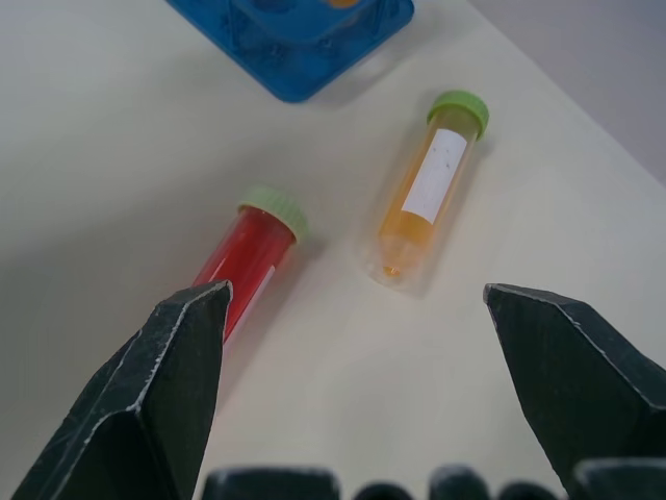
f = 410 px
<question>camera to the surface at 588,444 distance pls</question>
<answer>It's roughly 2.6 inches from the lens.</answer>
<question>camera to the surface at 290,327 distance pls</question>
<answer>It's roughly 8.1 inches from the lens.</answer>
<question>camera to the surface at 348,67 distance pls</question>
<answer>It's roughly 10.7 inches from the lens.</answer>
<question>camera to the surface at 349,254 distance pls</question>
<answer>It's roughly 8.9 inches from the lens.</answer>
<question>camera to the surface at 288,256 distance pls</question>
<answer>It's roughly 8.6 inches from the lens.</answer>
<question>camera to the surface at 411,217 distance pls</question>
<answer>It's roughly 8.7 inches from the lens.</answer>
